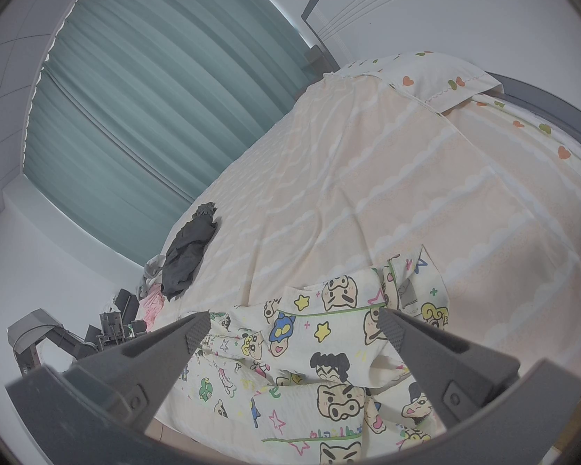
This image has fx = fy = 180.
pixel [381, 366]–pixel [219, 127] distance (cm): 169.0
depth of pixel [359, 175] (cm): 28.4
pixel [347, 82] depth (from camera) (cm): 34.1
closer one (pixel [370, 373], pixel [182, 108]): pixel [370, 373]
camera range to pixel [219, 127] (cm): 131.2
